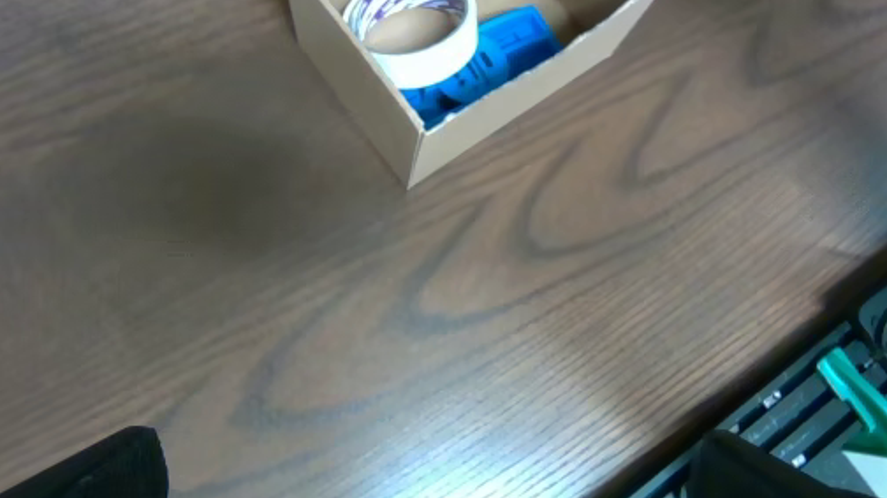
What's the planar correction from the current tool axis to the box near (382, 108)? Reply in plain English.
The horizontal and vertical correction to target the box near (382, 108) is 1.0 inches left and 0.2 inches up.

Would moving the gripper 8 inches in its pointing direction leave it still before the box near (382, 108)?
yes

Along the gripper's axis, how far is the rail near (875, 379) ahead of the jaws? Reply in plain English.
In the pointing direction, the distance still to close between the jaws and the rail near (875, 379) is 9.3 inches.

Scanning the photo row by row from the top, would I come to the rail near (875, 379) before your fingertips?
Yes.

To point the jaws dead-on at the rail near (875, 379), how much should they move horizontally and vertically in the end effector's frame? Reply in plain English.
Aligning the claw with the rail near (875, 379) in the gripper's frame takes 12.0 inches right and 6.6 inches down.

